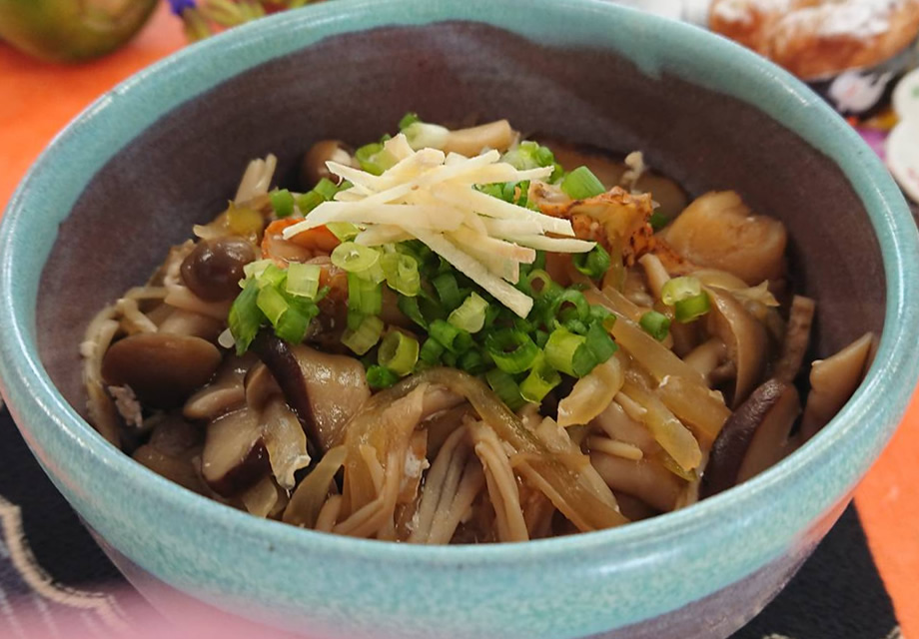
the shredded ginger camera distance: 20.5 cm.
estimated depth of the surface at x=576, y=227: 22.0 cm.
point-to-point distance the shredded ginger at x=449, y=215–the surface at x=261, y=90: 6.4 cm.
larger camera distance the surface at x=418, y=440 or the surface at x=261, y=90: The surface at x=261, y=90.
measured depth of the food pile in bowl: 20.7 cm.
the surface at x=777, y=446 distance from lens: 21.0 cm.
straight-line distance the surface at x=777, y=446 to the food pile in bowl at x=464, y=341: 5.0 cm.
